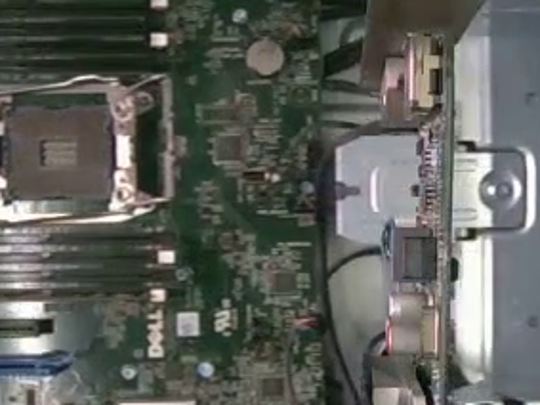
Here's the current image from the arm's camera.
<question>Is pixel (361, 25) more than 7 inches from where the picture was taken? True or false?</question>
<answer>True</answer>
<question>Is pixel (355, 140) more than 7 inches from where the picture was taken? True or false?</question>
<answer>True</answer>
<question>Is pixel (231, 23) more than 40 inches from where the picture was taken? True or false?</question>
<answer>False</answer>
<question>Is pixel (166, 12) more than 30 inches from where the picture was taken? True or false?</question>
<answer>False</answer>
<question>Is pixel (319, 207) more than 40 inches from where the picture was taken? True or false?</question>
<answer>False</answer>
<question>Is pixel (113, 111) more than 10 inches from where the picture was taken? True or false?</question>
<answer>True</answer>
